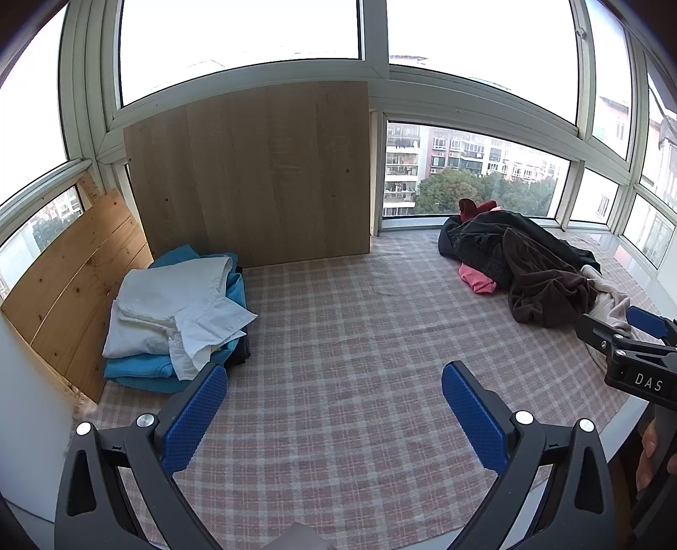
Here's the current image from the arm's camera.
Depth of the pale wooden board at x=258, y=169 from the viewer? 48 cm from the camera.
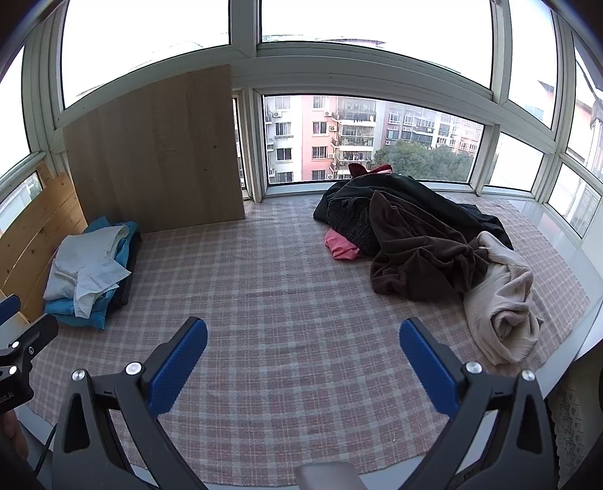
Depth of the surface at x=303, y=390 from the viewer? 29 cm from the camera.
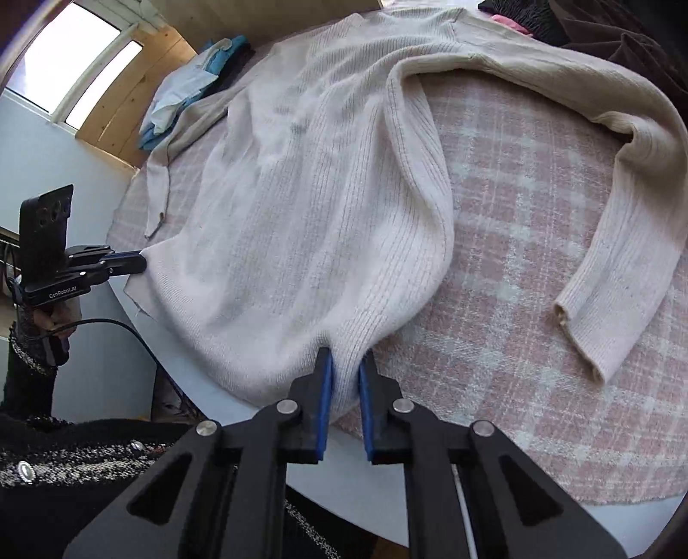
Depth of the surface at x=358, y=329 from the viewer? 13 cm from the camera.
